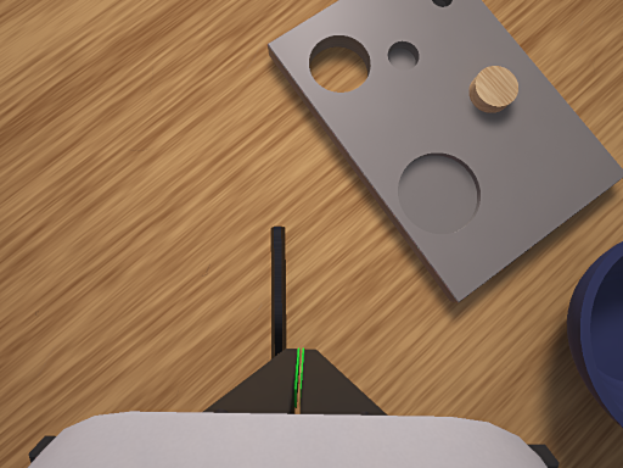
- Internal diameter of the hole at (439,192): 0.05 metres
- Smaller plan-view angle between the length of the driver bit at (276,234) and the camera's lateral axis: 89 deg
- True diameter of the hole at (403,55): 0.02 metres
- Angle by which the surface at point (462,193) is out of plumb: 90 deg
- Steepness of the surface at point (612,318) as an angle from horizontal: 0 deg
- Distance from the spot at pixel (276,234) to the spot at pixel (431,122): 0.11 metres
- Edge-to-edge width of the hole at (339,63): 0.04 metres
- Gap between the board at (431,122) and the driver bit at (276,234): 0.05 metres
